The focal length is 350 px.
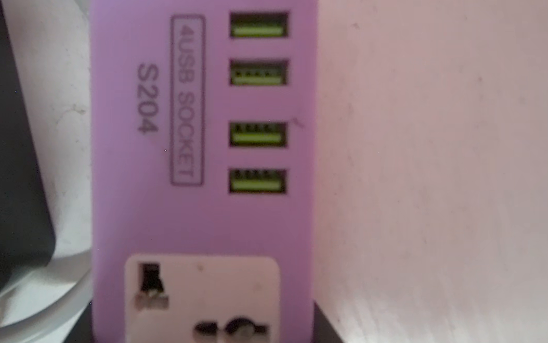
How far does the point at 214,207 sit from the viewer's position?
69 millimetres

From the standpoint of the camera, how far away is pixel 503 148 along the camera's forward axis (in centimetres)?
11.4

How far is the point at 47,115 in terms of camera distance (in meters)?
0.103

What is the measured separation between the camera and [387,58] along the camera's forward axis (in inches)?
4.26

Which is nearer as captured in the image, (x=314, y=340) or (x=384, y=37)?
(x=314, y=340)

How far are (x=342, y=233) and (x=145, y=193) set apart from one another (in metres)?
0.067

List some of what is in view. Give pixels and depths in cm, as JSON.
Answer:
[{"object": "purple strip", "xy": [202, 131], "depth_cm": 6.6}]

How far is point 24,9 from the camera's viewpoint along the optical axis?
96mm

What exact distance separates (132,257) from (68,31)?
7.6cm

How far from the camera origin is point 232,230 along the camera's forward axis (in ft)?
0.232

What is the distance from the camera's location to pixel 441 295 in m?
0.119

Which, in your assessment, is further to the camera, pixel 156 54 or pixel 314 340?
pixel 314 340

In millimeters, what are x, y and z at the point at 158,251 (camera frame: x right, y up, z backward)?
(-23, -15, -69)

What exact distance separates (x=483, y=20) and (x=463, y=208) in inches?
1.95

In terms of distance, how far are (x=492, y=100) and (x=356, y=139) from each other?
37 millimetres

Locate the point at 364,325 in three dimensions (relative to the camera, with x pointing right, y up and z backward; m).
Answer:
(0.025, -0.042, -0.120)

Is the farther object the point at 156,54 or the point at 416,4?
the point at 416,4

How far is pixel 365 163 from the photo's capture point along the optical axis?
11.3 centimetres
